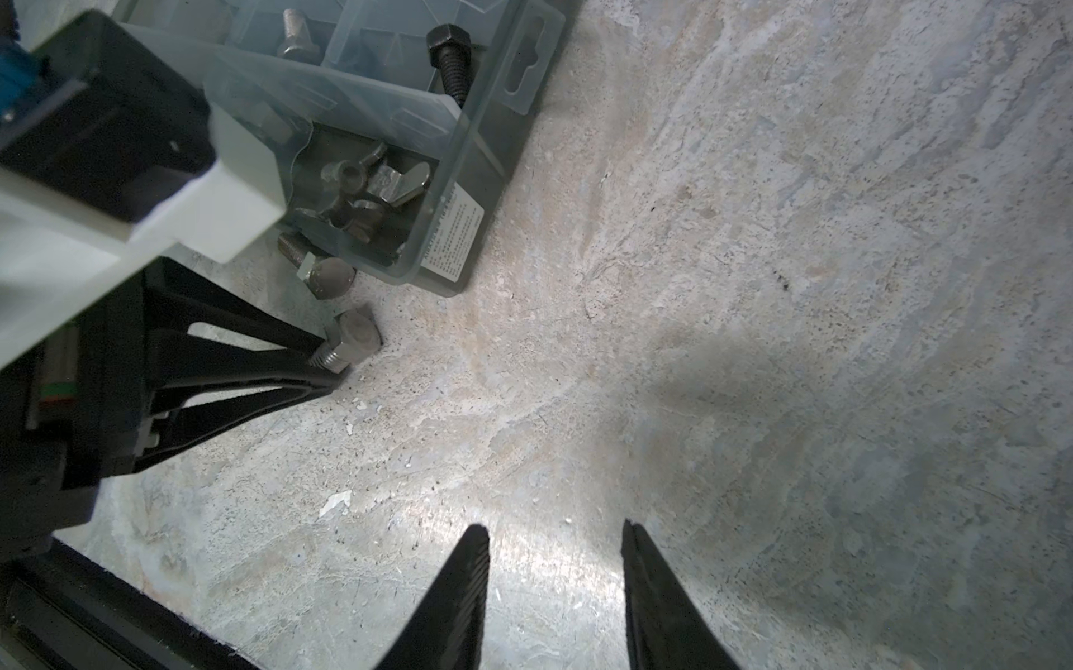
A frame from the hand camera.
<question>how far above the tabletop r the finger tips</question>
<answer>66 millimeters</answer>
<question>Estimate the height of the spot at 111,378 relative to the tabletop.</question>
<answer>93 millimeters</answer>
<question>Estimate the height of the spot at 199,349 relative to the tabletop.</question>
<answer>70 millimeters</answer>
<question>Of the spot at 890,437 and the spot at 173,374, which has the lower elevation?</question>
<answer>the spot at 890,437</answer>
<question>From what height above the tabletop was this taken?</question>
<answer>163 millimeters</answer>
